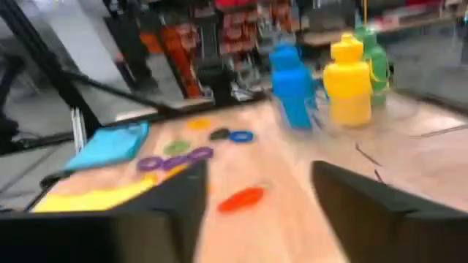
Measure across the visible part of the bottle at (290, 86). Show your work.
Physical size ≈ 9.0 cm
Endpoints: (273, 88), (316, 84)
Size in pixels = √((316 - 273)² + (88 - 84)²) = 43 px
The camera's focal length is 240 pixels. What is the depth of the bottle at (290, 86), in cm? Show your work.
Distance from the camera = focal length × physical size / size in pixels = 240 × 9.0 / 43 = 50.2 cm
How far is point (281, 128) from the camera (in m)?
0.591
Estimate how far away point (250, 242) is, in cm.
31.0
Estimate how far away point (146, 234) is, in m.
0.047
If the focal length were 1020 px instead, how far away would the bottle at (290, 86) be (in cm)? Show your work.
Distance from the camera = focal length × physical size / size in pixels = 1020 × 9.0 / 43 = 213.5 cm
